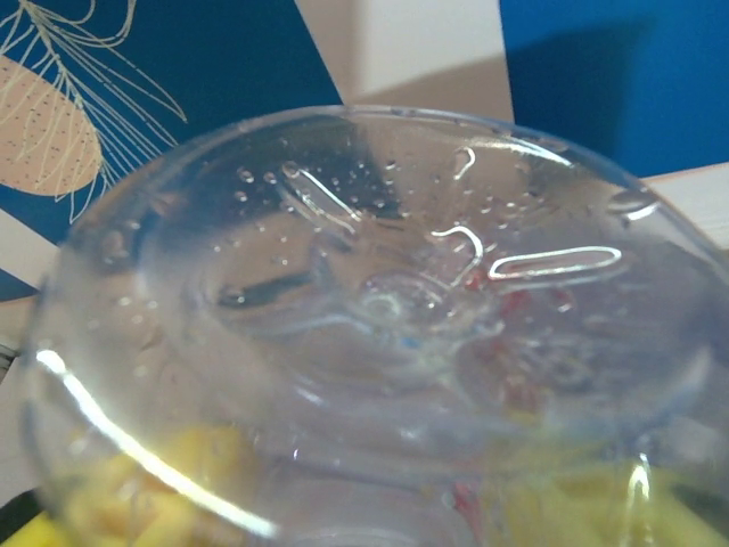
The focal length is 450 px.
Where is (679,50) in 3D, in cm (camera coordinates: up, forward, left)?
(15.0, 29.9, -21.4)

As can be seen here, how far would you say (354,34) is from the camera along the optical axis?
1.004 feet

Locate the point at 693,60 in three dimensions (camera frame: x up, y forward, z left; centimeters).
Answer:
(14.6, 30.4, -22.7)

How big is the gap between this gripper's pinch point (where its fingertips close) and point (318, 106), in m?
0.311

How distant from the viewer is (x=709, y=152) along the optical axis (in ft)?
1.193

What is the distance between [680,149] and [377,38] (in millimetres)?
264

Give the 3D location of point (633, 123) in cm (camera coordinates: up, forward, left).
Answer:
(11.7, 34.7, -21.3)

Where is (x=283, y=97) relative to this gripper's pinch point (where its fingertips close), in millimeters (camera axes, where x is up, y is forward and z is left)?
(172, 257, 64)

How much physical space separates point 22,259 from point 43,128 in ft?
0.876

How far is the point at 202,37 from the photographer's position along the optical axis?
1.031ft

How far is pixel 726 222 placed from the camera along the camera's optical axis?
427 mm

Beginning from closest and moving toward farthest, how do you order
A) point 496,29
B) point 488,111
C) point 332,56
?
point 496,29
point 332,56
point 488,111

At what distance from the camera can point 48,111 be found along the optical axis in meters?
0.376

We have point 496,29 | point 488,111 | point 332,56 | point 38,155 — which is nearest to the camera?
point 496,29

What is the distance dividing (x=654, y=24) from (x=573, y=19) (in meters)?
0.052

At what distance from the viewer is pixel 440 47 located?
0.309 meters

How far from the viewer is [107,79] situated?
1.140 ft

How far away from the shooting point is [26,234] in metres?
0.527

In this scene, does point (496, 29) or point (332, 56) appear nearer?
point (496, 29)

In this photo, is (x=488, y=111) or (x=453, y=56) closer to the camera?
(x=453, y=56)

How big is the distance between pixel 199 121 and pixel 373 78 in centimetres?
15.3

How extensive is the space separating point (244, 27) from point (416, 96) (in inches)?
5.21

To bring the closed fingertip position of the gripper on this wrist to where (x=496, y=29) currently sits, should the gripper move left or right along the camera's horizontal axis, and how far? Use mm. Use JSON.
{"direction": "right", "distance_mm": 88}

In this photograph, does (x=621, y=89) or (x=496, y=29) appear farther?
(x=621, y=89)

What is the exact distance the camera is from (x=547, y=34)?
296 mm

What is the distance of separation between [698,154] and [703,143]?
0.011 m
